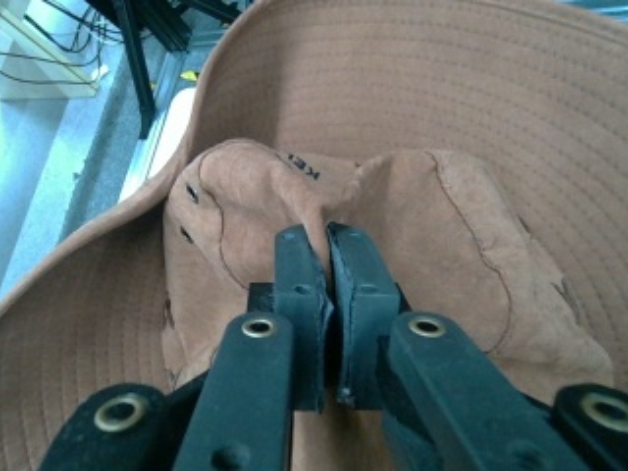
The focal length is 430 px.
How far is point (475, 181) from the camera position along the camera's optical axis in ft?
0.540

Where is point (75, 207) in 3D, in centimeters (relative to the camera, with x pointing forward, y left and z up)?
(133.4, 79.0, 9.4)

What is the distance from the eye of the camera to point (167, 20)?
4.037ft

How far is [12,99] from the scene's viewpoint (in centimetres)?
159.7

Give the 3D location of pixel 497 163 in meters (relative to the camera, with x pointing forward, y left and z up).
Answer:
(0.186, -0.077, 0.030)

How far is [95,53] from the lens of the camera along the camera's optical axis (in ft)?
4.785

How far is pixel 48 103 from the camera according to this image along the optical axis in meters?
1.525

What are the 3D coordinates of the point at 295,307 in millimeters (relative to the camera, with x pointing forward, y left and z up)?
(81, 4, -14)

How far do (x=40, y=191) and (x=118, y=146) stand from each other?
0.351 meters

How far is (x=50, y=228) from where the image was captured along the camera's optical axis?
1344mm

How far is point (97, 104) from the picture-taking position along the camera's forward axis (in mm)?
1436

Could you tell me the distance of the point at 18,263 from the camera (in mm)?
1340

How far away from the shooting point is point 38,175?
1.432 meters
